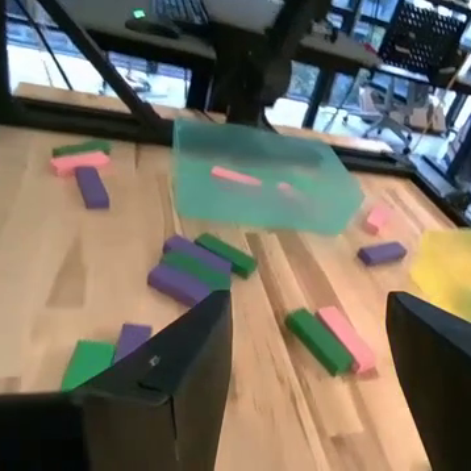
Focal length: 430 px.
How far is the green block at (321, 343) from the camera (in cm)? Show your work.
Physical size ≈ 7.7 cm
Endpoints: (293, 312), (346, 370)
Apparent size = √((346 − 293)² + (370 − 312)²) = 79 px
Distance = focal length × physical size ÷ apparent size = 430 × 7.7 ÷ 79 = 41.9 cm
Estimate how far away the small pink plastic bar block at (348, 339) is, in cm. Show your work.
Physical size ≈ 7.8 cm
Endpoints: (327, 307), (369, 370)
Apparent size = √((369 − 327)² + (370 − 307)²) = 76 px
Distance = focal length × physical size ÷ apparent size = 430 × 7.8 ÷ 76 = 44.1 cm
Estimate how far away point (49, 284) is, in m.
0.39
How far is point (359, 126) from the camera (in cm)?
372.0
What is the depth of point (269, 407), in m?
0.35
